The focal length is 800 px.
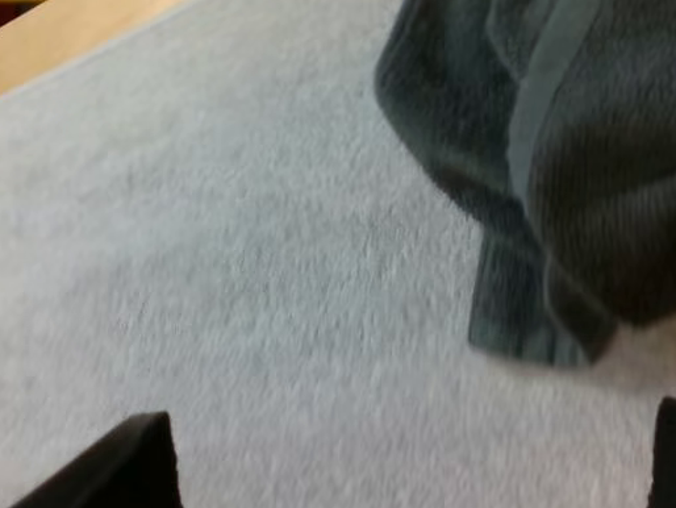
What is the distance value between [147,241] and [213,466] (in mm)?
126

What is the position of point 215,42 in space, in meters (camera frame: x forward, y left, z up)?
(0.428, 0.064, 0.110)

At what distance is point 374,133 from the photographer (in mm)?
356

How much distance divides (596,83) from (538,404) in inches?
4.74

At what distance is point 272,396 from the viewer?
13.91 inches

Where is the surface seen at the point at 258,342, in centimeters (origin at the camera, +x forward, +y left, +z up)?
(36.6, 3.6, -4.1)

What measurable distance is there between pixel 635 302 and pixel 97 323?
291 mm

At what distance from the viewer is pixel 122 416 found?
403 mm

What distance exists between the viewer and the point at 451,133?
0.984 ft

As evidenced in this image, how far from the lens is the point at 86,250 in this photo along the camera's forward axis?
44.9cm

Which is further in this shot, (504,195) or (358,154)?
(358,154)

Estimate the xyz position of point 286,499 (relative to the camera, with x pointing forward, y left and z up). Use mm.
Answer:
(337, 22, -104)

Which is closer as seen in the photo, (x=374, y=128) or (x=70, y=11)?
(x=374, y=128)

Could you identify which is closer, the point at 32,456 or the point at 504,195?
the point at 504,195

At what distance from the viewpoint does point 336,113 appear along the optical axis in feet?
1.218

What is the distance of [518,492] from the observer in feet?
0.923

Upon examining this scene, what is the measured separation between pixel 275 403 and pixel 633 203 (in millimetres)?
189

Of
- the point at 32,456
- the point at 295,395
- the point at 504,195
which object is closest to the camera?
the point at 504,195

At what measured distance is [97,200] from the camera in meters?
0.453

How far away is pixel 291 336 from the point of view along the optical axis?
0.356 meters

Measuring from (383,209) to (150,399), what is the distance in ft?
0.499

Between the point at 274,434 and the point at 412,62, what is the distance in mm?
167

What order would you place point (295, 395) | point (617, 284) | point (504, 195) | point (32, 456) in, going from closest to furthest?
point (617, 284), point (504, 195), point (295, 395), point (32, 456)
